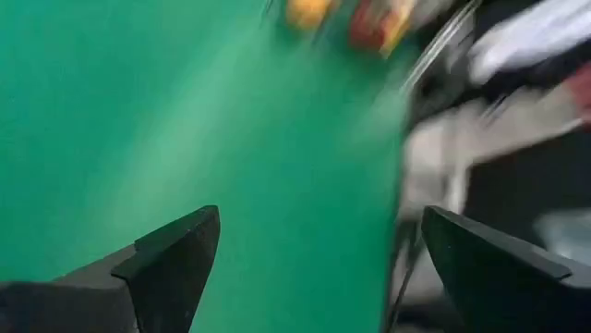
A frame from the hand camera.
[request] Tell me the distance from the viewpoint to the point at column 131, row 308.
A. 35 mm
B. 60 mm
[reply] B.
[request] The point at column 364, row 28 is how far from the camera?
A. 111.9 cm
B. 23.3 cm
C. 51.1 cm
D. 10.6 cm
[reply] C.
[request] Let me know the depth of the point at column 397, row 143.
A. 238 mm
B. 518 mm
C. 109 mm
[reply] B.
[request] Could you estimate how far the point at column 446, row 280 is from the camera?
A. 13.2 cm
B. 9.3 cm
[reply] B.
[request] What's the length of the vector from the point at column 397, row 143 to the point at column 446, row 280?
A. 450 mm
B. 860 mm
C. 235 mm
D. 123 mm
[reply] A.
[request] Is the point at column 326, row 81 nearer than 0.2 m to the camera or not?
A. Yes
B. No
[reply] B.
